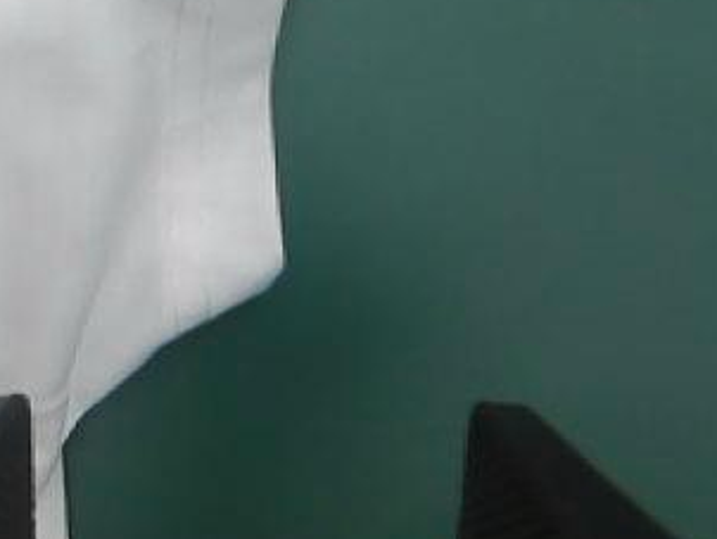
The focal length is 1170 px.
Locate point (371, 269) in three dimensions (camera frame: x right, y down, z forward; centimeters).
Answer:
(0.3, 0.0, 24.0)

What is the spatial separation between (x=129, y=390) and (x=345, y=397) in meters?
0.04

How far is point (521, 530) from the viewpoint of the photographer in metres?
0.10

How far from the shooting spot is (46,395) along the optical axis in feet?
0.76

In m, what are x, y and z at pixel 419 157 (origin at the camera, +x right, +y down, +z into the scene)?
(0.012, -0.023, 0.239)

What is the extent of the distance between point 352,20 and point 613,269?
0.07 meters

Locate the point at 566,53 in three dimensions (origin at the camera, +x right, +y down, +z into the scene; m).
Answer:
(0.042, -0.044, 0.240)

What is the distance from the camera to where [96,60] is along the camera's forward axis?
222mm

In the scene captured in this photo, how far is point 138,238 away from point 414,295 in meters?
0.06

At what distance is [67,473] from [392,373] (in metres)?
0.07

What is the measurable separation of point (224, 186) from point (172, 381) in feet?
0.14

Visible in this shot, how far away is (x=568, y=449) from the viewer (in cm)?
11.1

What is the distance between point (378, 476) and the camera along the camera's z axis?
0.798ft

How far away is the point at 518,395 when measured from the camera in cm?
24.4

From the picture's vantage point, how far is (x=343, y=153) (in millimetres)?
237

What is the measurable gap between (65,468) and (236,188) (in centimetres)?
6.7

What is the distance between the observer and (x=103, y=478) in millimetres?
239

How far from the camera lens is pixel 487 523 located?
11.4 centimetres
